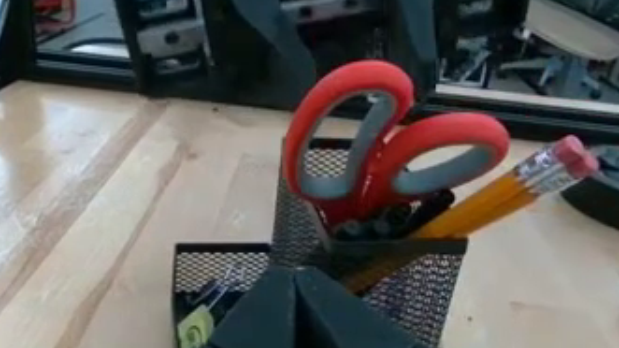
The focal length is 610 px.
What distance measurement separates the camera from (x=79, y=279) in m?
0.333

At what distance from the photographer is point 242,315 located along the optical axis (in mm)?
82

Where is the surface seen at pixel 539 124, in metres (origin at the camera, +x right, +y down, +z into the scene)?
(0.228, -0.049, 0.649)

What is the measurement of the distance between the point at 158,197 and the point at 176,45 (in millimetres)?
186

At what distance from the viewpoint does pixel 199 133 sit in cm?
55.6

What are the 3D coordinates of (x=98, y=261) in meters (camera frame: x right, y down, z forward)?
(-0.127, 0.052, 0.352)

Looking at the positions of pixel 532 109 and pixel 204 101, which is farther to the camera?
pixel 532 109

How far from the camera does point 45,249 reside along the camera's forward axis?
355mm

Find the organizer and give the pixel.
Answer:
[365, 270]

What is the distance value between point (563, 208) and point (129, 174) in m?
0.340

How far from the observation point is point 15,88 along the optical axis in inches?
23.84

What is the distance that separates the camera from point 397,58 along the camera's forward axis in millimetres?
229

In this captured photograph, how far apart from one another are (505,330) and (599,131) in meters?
0.375

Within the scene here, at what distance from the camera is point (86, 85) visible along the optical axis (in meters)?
0.637

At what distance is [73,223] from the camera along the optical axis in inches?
15.20

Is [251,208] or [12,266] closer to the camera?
[12,266]

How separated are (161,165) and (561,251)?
30.0 centimetres

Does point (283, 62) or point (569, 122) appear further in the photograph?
point (569, 122)
